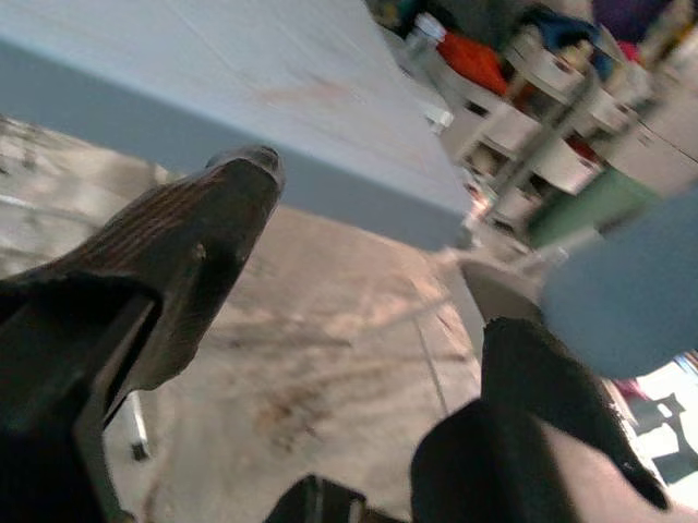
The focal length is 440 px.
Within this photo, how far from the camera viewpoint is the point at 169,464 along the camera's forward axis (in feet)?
2.725

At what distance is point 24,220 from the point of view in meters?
0.860

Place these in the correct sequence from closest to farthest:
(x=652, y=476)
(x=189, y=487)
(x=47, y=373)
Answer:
1. (x=47, y=373)
2. (x=652, y=476)
3. (x=189, y=487)

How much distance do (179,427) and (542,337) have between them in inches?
36.79

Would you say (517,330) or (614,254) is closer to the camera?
(517,330)

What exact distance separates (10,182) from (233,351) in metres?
0.584

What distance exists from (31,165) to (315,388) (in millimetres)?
784

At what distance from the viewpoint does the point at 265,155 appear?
9.5cm

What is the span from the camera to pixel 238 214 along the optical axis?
71 mm

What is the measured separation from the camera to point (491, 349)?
0.097 meters

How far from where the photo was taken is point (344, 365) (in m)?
1.005

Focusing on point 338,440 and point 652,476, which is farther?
point 338,440

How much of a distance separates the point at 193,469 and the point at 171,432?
8.6 cm

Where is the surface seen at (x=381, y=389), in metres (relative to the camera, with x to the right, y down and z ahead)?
(0.069, 0.289, 0.960)

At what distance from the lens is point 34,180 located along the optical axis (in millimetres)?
926

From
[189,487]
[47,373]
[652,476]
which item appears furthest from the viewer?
[189,487]

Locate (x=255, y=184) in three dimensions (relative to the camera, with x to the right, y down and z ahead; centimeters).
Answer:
(-1.7, -1.3, 8.1)

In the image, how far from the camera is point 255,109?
288mm

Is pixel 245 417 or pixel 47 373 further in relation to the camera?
pixel 245 417

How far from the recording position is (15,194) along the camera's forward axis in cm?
89.6

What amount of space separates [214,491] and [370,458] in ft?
0.974

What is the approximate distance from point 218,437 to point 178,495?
0.119m

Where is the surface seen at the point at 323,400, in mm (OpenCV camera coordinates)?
(-56, 308, 945)
